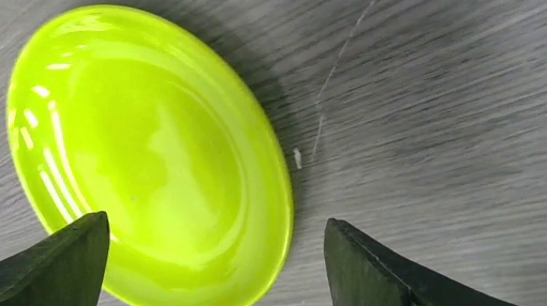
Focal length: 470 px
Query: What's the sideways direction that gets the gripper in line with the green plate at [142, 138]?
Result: Left.
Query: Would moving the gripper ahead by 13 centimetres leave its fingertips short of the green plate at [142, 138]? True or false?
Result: False.
